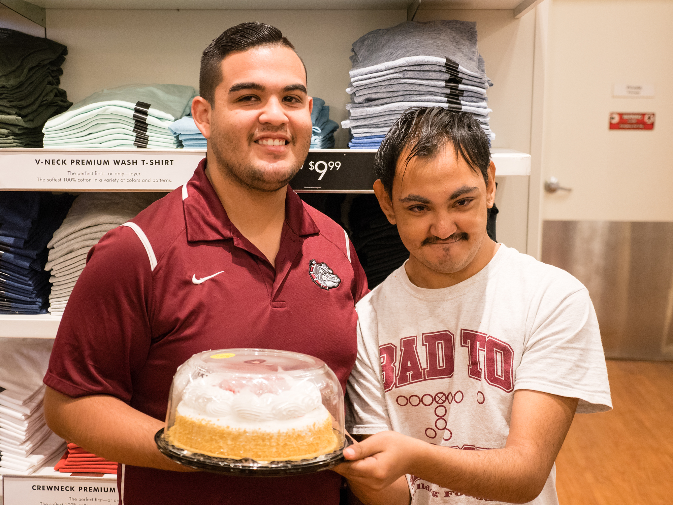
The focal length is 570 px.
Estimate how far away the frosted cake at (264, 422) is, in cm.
92.5
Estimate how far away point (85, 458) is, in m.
1.88
